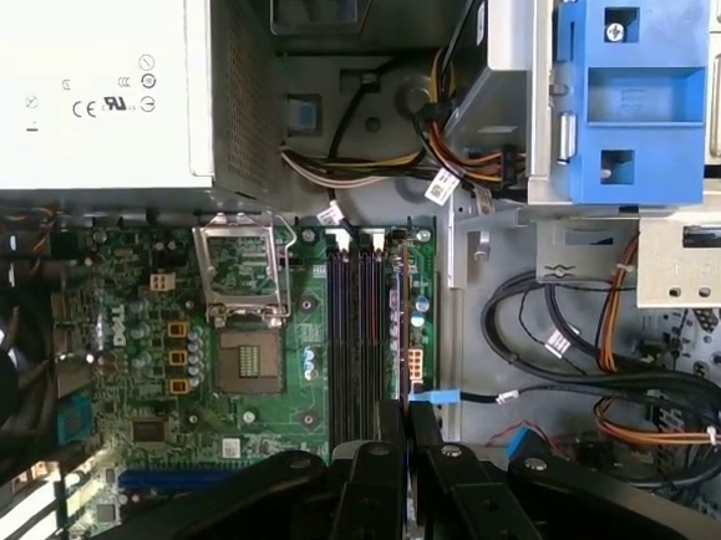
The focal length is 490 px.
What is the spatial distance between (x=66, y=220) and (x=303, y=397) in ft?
0.600

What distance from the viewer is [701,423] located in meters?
0.259

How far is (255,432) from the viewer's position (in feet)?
1.045

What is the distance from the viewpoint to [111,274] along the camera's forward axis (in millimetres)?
314

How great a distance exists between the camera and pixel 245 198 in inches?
8.45

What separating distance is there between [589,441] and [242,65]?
0.283m

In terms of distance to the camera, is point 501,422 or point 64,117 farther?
point 501,422

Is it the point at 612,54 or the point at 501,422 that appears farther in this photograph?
the point at 501,422

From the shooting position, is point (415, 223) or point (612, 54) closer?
point (612, 54)

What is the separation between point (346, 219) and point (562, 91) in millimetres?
169

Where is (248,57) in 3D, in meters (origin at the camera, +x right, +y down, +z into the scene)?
(-0.048, -0.092, 0.215)

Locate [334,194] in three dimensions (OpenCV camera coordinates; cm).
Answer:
(-1.6, -4.7, 30.7)

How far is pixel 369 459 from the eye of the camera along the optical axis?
0.371ft

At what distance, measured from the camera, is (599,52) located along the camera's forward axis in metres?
0.150

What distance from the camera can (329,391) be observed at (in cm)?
31.0

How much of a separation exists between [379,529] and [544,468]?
45 mm

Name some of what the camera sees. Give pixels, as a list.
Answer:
- blue-tipped cable (425,397)

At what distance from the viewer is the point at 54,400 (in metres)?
0.269
